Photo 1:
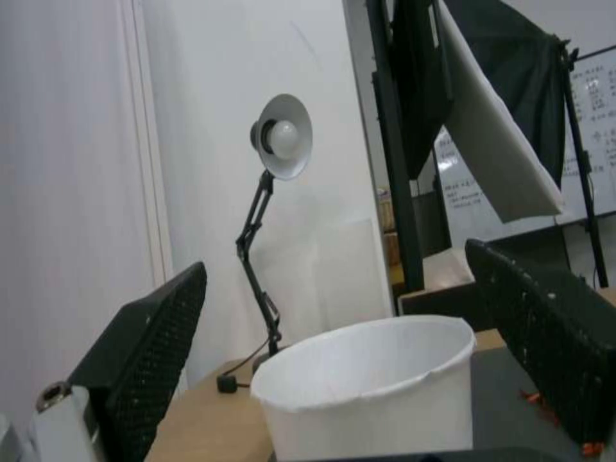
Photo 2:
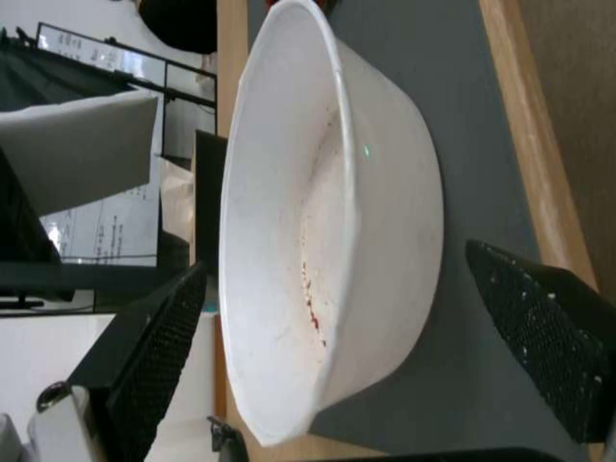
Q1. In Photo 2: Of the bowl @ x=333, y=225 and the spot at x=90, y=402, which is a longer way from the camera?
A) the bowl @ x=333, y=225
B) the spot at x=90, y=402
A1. A

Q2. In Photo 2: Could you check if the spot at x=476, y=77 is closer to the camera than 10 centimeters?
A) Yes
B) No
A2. B

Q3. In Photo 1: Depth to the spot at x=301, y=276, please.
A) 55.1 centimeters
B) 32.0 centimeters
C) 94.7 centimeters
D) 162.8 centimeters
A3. C

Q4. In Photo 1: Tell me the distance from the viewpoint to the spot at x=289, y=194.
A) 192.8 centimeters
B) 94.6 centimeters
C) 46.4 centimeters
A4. B

